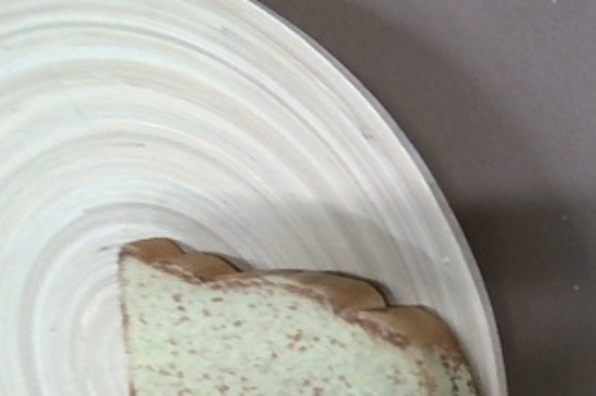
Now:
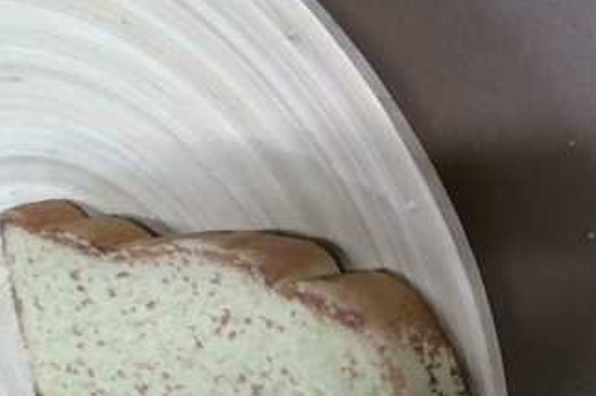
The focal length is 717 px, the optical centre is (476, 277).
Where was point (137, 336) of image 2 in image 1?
[223, 347]
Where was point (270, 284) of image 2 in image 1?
[336, 312]
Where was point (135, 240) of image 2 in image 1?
[228, 273]
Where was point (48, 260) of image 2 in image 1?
[156, 285]
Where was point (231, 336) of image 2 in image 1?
[301, 349]
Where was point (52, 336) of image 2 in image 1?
[151, 344]
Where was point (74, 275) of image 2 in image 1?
[177, 298]
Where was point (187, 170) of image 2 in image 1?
[268, 220]
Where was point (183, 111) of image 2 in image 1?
[270, 176]
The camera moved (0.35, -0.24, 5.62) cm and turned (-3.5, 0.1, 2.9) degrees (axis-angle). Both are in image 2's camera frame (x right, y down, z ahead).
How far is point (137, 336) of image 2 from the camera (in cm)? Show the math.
Match in image 1: (223, 347)
Lens distortion: small
Corrected for the turn = (223, 347) rotated by (3.5, -0.1, -2.9) degrees = (226, 316)
Parallax in x = 226 − 137 = 89 px
Pixels from centre = 226 − 476 = -250 px
Depth = (focal length × move right − pixels from centre × move ahead) / parallax = (717 × 0.35 − (-250) × 5.62) / 89 = (250.95 − (-1405)) / 89 = 1655.95 / 89 = 18.6 cm
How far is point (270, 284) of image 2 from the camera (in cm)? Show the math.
Match in image 1: (336, 312)
Lens distortion: small
Corrected for the turn = (336, 312) rotated by (3.5, -0.1, -2.9) degrees = (336, 275)
Parallax in x = 336 − 270 = 66 px
Pixels from centre = 336 − 476 = -140 px
Depth = (focal length × move right − pixels from centre × move ahead) / parallax = (717 × 0.35 − (-140) × 5.62) / 66 = (250.95 − (-786.8)) / 66 = 1037.75 / 66 = 15.7 cm
